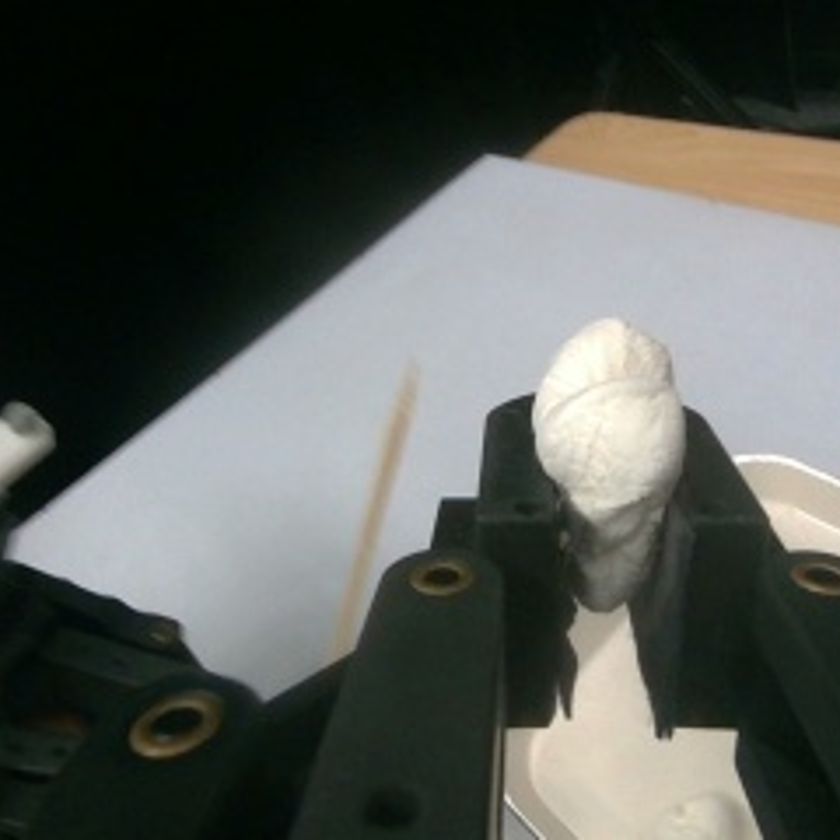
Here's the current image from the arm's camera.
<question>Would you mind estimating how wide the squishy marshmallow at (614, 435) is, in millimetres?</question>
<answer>16 millimetres.</answer>
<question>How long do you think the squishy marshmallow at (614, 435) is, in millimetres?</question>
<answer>35 millimetres.</answer>
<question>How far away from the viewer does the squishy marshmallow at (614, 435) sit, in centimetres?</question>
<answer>8.1 centimetres.</answer>
